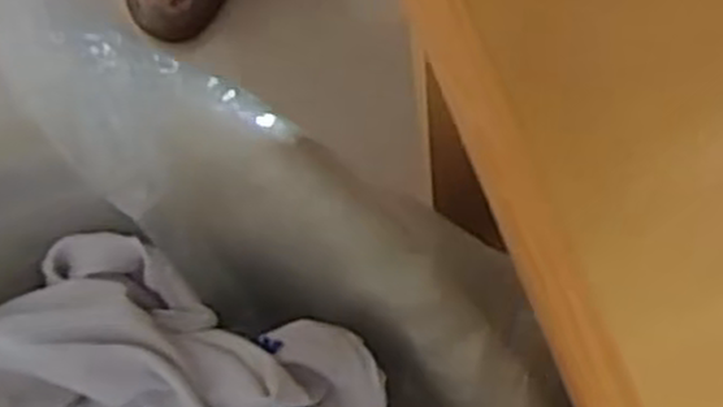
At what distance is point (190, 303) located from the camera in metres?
0.406

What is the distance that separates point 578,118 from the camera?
221mm

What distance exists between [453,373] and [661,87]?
21.4 cm

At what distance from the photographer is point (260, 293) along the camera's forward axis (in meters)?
0.408

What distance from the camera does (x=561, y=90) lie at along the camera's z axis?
8.81 inches

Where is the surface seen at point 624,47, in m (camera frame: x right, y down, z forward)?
(0.066, -0.039, 0.226)

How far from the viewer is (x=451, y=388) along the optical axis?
407 mm

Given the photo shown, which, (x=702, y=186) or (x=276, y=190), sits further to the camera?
(x=276, y=190)

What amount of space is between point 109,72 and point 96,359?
0.107m

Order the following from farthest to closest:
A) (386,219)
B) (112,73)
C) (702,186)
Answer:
(386,219), (112,73), (702,186)

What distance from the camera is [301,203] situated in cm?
37.5

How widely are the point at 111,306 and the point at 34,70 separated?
0.095m

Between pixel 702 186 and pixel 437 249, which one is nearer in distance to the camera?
pixel 702 186

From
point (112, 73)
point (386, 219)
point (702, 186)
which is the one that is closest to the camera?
point (702, 186)

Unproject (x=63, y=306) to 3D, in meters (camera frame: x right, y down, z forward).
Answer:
(-0.115, 0.040, 0.377)

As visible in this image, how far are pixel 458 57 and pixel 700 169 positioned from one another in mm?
67

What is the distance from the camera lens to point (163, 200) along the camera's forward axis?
0.370m

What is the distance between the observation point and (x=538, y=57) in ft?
0.745

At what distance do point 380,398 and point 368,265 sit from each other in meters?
0.057

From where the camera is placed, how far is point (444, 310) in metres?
0.398

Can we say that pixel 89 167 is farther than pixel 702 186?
Yes

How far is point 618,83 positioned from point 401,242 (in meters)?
0.176

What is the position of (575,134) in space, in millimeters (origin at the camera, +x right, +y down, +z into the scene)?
(52, -17, 219)
